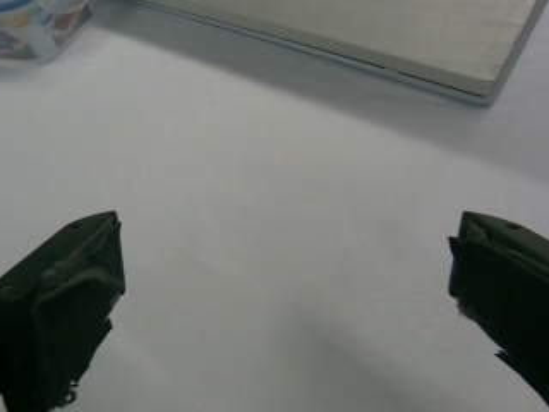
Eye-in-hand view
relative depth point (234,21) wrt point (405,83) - 4 centimeters
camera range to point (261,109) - 23 centimeters
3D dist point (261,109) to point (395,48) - 9 centimeters
